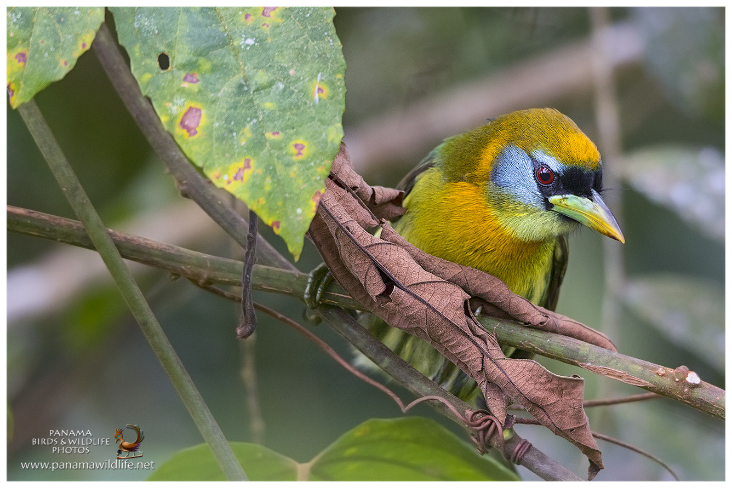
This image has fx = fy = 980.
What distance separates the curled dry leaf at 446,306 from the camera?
22.2 cm.
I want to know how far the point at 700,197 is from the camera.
30.2 cm.
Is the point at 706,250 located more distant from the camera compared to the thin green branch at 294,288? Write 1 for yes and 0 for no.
1
